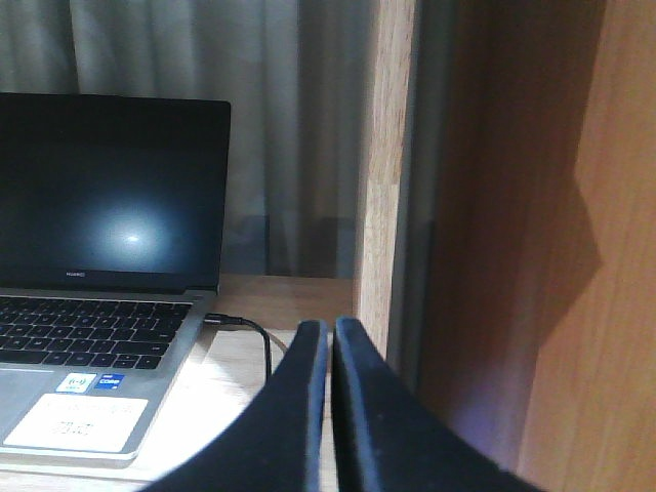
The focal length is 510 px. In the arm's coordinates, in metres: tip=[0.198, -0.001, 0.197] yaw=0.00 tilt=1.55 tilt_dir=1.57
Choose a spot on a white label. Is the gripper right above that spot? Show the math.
White label: at (77, 420)
Spot straight below the gripper: below the image
Offset right in the image ≈ -0.164 m
Offset up in the image ≈ 0.184 m
Image right, in the arm's axes = (cos(yaw), sin(yaw)) = (cos(0.00), sin(0.00)) = (1.000, 0.000)
Image up, in the arm's axes = (-sin(yaw), cos(yaw)) = (0.000, 1.000)
Move = offset right × image right + offset up × image up = -0.164 × (1.000, 0.000) + 0.184 × (0.000, 1.000) = (-0.164, 0.184) m
Target = tip + move = (0.198, -0.001) + (-0.164, 0.184) = (0.034, 0.183) m
Length of the move = √((-0.164)² + 0.184²) = 0.246 m
Lined up (within 0.02 m)? 0.246 ≥ 0.02, so no
